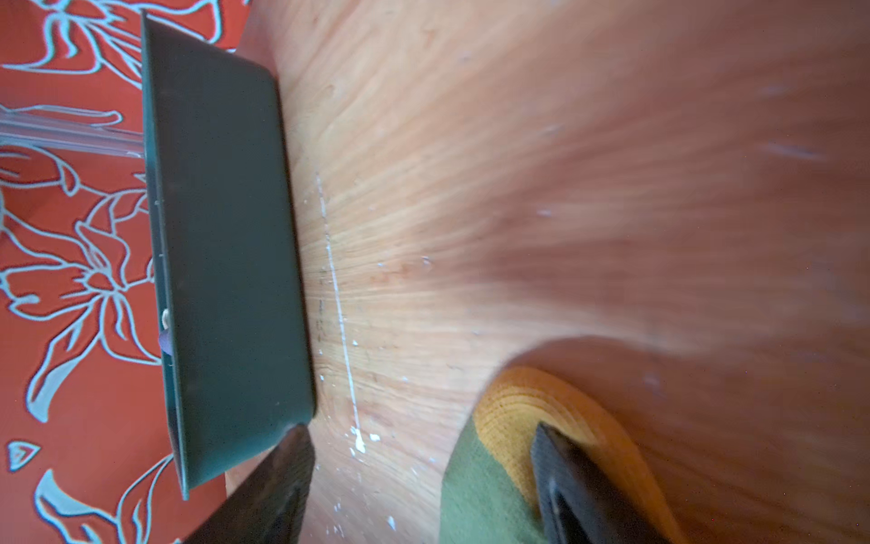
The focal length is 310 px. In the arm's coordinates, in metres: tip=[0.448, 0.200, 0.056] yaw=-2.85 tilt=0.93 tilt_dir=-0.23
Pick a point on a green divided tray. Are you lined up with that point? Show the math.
Green divided tray: at (237, 369)
Going straight down, the gripper lands at: (481, 404)
Gap right in the image ~ -0.162 m
Gap up in the image ~ -0.021 m, after correcting for the viewing angle (in raw pixels, the point is above the landing spot)
Image right, in the arm's axes = (cos(yaw), sin(yaw)) = (cos(-2.85), sin(-2.85)) = (-0.958, -0.287)
Image up, in the arm's axes = (-sin(yaw), cos(yaw)) = (0.287, -0.958)
Move = gap right * image right + gap up * image up = -0.162 * (-0.958, -0.287) + (-0.021) * (0.287, -0.958) = (0.149, 0.067) m
New position = tip + move = (0.448, 0.200) + (0.149, 0.067) = (0.597, 0.267) m
Length of the move = sqrt(0.149**2 + 0.067**2) = 0.163 m
Lined up (within 0.02 m)? 0.163 >= 0.02, so no
